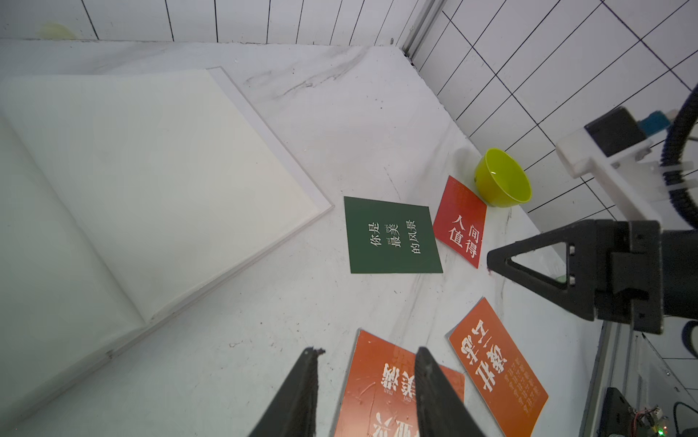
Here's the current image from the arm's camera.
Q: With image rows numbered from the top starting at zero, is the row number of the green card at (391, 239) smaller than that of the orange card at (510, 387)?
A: yes
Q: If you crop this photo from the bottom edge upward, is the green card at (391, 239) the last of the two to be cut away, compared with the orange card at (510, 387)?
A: yes
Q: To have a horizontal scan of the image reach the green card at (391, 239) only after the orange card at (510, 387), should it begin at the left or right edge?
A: right
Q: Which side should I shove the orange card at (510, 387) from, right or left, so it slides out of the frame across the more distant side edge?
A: right
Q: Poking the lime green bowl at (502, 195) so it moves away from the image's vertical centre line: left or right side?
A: left
